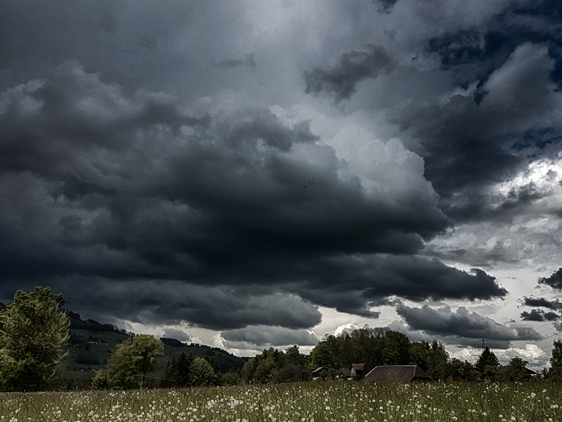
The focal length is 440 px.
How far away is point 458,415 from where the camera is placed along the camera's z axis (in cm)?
964

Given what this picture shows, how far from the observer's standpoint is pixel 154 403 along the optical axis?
1284 cm

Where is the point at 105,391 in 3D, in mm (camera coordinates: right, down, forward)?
(-7553, 7829, 18851)

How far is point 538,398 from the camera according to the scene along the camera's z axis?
1077cm

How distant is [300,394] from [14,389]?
4712 cm

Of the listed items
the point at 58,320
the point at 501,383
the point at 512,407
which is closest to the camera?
the point at 512,407

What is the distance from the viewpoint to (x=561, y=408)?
9637mm

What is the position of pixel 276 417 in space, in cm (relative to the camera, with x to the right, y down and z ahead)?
(-10, 464, 960)

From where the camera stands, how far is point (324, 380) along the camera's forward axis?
17.1 meters

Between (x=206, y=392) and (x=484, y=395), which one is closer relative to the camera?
(x=484, y=395)

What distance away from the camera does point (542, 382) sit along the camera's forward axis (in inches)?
561

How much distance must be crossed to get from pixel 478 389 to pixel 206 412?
332 inches

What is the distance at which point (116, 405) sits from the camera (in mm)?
12816

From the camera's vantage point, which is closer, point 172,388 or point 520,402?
point 520,402

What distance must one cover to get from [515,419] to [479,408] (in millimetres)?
1398

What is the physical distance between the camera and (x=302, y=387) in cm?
1461

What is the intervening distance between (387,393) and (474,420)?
11.5ft

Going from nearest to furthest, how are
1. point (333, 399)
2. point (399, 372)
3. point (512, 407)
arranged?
point (512, 407)
point (333, 399)
point (399, 372)

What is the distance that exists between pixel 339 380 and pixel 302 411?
699 cm

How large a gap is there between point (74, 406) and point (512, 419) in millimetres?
12261

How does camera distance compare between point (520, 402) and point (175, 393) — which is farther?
point (175, 393)

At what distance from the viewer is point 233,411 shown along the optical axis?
411 inches

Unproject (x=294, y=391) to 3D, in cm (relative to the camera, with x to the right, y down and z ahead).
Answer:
(42, 574, 1357)
